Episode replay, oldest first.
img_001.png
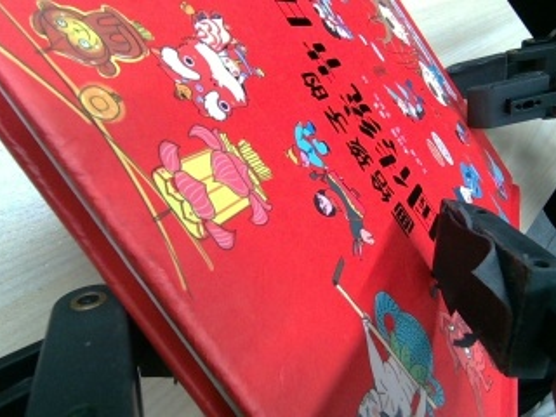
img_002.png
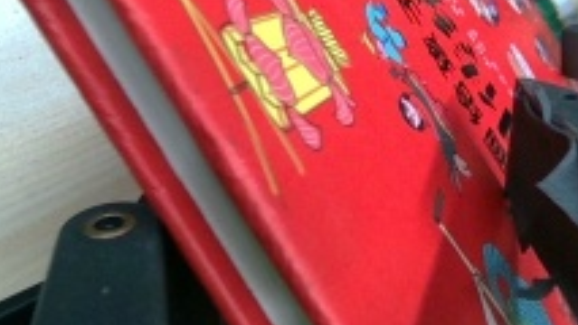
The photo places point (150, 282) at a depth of 64 mm.
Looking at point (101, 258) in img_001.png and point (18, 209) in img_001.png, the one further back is point (18, 209) in img_001.png.
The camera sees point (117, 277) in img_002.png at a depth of 65 mm.
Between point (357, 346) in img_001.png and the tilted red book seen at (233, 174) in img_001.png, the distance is 43 mm.
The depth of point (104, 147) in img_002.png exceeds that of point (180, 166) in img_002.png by 120 mm.
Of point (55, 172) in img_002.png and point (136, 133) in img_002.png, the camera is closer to point (136, 133) in img_002.png.
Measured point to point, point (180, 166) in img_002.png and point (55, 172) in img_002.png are 126 mm apart.
